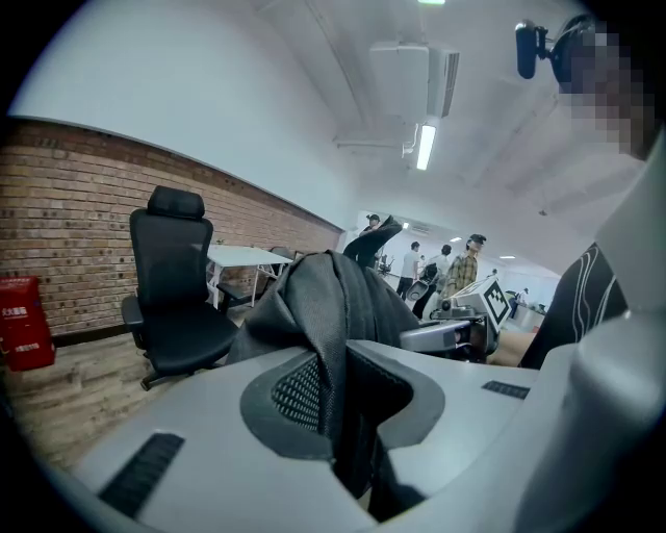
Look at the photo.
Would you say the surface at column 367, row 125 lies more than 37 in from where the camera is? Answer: yes
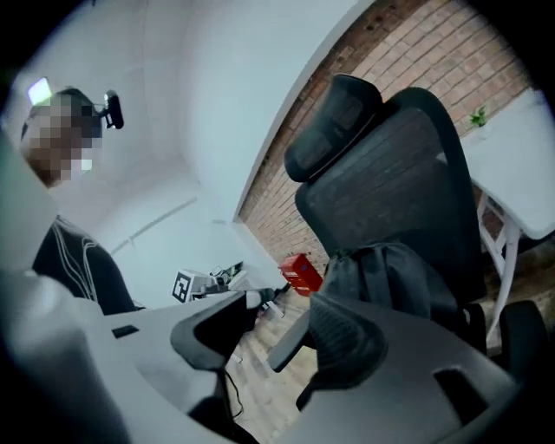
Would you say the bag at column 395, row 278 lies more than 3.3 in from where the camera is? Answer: yes
